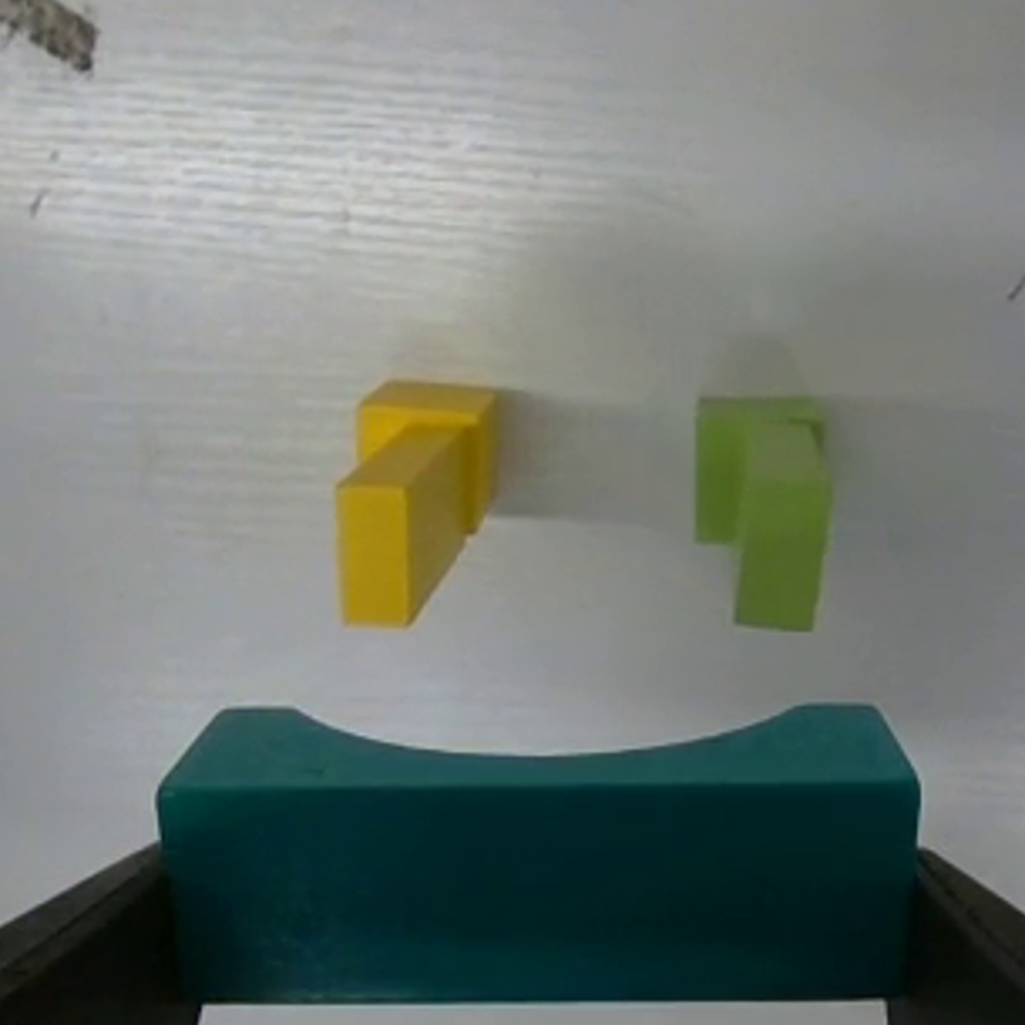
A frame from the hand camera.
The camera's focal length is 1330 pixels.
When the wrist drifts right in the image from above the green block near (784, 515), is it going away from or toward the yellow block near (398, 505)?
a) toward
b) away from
b)
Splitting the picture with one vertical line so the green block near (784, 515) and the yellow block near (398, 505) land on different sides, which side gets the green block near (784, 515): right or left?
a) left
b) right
b)
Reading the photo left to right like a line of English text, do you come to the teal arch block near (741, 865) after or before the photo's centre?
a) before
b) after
b)
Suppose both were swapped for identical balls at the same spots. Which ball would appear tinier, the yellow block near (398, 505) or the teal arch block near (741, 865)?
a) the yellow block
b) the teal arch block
a)
